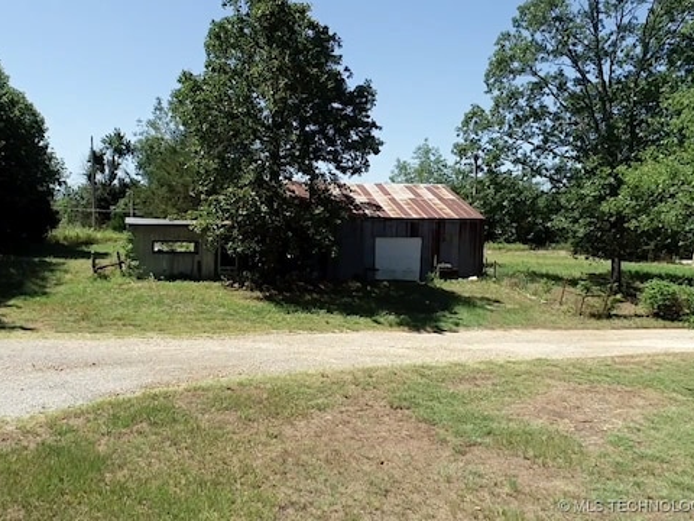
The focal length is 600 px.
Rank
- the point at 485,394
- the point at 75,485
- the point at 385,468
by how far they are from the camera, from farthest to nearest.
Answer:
the point at 485,394
the point at 385,468
the point at 75,485

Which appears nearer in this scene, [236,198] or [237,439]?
[237,439]

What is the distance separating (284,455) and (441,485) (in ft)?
6.20

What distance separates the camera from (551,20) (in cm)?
2797

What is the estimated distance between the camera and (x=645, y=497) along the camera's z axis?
7.09m

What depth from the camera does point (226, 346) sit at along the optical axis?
13527 millimetres

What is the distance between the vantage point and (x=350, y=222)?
979 inches

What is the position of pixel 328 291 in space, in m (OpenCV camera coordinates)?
(-0.68, 1.14, 21.91)

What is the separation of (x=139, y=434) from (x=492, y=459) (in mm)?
4467

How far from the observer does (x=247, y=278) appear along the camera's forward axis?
2128 cm

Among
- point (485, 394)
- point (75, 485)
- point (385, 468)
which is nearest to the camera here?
point (75, 485)

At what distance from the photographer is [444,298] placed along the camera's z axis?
2213cm

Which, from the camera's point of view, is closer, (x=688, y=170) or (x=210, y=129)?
(x=688, y=170)

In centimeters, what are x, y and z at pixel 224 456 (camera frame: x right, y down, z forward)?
(-146, 233, 705)

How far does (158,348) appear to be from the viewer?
1285cm

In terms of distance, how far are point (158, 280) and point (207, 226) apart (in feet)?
10.2

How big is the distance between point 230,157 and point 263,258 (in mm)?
3698

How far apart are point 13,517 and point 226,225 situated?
51.1 feet

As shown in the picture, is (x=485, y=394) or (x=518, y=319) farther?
(x=518, y=319)

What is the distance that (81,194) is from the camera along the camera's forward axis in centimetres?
6611

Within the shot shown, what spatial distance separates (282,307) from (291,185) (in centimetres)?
783

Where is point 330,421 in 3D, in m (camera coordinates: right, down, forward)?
(-0.24, 2.29, 8.48)

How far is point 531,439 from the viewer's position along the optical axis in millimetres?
8425
